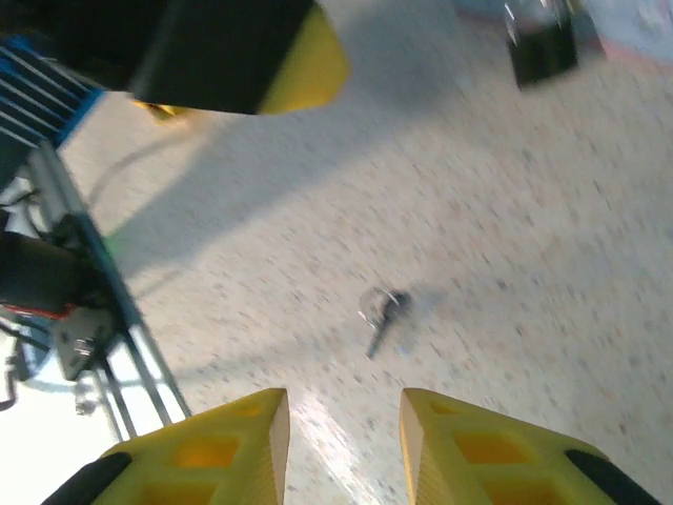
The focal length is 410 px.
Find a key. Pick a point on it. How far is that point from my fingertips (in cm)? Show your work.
Where the fingertips would meet: at (344, 409), depth ≈ 9.3 cm
Key: at (379, 312), depth ≈ 23.3 cm
Forward = object depth − fingertip depth = 23.3 − 9.3 = 14.0 cm
Right of the fingertips ≈ 2.2 cm
Down from the fingertips ≈ -0.3 cm
Straight-line distance = √(forward² + right² + down²) = √(14.0² + 2.2² + (-0.3)²) = 14.2 cm
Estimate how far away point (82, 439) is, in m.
0.316
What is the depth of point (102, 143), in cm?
48.7
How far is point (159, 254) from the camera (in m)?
0.354
